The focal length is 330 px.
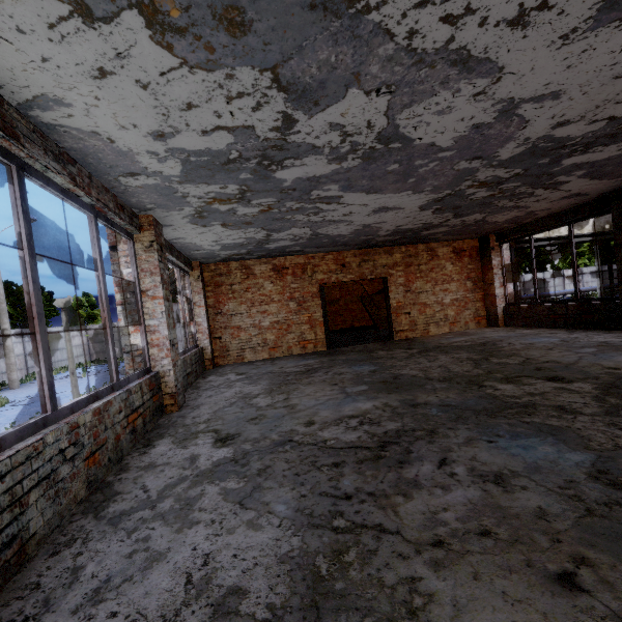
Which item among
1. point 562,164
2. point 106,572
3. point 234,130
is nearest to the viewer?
point 106,572

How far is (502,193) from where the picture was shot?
659cm

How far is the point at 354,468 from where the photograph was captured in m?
2.78

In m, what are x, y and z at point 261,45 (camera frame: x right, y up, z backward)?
(-0.33, 1.80, -2.31)

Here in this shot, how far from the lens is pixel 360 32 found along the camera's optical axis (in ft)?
7.55

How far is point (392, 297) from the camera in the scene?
11.4m

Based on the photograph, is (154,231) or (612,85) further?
(154,231)

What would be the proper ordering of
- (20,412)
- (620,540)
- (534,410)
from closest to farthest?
1. (620,540)
2. (534,410)
3. (20,412)

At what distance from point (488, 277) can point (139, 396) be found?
11446mm

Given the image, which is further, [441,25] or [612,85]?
[612,85]

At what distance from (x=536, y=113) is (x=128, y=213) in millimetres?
5294

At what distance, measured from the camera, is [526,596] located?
1.43 metres

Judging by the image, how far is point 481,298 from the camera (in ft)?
39.3

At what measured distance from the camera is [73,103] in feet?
8.69

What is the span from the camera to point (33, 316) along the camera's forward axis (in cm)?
269

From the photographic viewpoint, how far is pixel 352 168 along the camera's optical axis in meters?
4.53

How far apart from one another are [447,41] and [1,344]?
28902 millimetres

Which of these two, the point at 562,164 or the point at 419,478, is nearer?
the point at 419,478

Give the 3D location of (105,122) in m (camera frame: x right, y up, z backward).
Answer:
(-1.78, 1.63, -2.94)

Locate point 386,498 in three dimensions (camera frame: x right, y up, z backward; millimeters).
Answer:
(530, -1320, -2293)

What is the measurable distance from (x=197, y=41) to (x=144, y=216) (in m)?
3.67

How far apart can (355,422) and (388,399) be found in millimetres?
930

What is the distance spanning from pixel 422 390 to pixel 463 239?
882 centimetres
